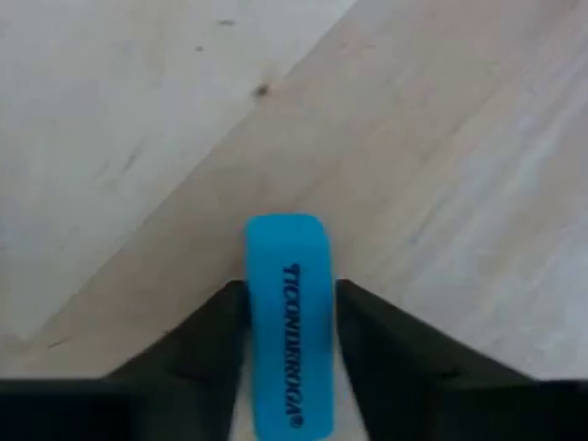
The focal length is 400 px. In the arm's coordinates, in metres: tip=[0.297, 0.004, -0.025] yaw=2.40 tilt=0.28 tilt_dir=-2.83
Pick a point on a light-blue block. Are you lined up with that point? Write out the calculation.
Light-blue block: pixel (286, 330)
Where the gripper would land: (286, 294)
Offset right in the image ~ -0.004 m
Offset up in the image ~ -0.003 m
Image right, in the arm's axes = (cos(yaw), sin(yaw)) = (cos(2.40), sin(2.40)) = (-0.737, 0.675)
Image up, in the arm's axes = (-sin(yaw), cos(yaw)) = (-0.675, -0.737)
Move = offset right * image right + offset up * image up = -0.004 * (-0.737, 0.675) + (-0.003) * (-0.675, -0.737) = (0.005, 0.000) m
Goal = tip + move = (0.297, 0.004) + (0.005, 0.000) = (0.302, 0.004) m
Length of the move = sqrt(0.005**2 + 0.000**2) = 0.005 m
Lined up (within 0.02 m)? 0.005 < 0.02, so yes
